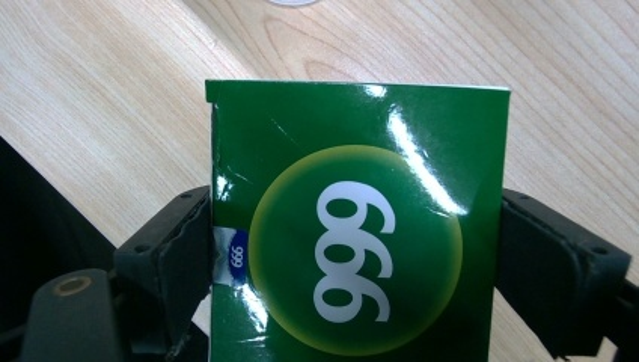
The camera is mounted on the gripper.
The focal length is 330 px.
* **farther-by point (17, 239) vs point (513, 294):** 13 cm
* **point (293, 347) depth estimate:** 8 cm
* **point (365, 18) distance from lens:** 15 cm
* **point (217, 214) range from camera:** 8 cm
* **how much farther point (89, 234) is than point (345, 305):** 13 cm
